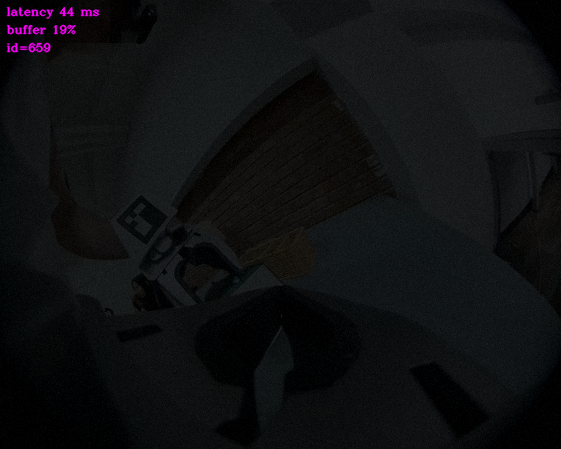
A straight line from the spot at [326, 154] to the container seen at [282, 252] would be 21 inches long.
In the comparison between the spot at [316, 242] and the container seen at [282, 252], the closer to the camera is the container seen at [282, 252].
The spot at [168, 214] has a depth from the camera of 6 inches.
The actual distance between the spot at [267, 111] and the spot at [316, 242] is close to 28 inches.
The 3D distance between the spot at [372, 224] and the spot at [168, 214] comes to 19 inches.
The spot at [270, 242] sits 20 inches from the camera.
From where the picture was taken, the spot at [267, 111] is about 24 inches away.
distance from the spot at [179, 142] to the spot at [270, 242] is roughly 36 inches
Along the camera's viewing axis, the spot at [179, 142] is 28 inches out.
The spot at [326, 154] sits 23 inches from the camera.
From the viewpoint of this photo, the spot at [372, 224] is 14 inches away.
